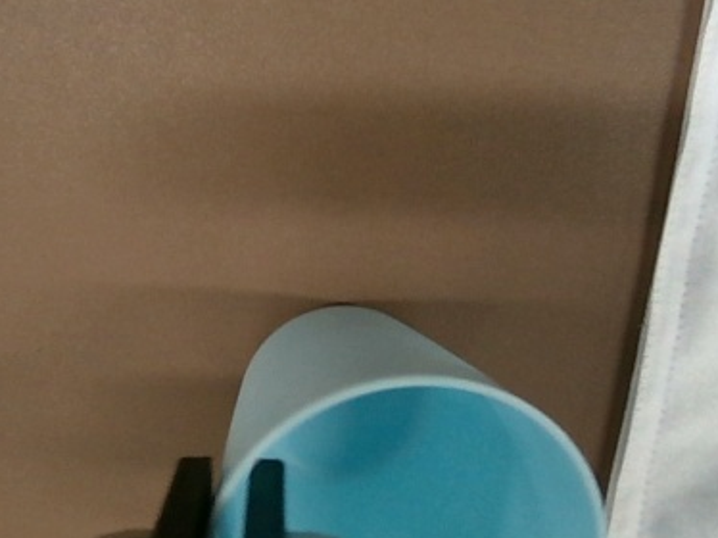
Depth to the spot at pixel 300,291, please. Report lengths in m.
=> 0.212 meters
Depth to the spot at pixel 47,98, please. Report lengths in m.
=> 0.191 meters
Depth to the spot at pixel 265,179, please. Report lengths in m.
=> 0.203 meters
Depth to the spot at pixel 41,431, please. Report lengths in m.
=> 0.213 meters
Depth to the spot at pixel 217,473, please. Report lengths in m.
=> 0.221 meters
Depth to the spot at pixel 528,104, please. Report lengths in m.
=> 0.206 meters
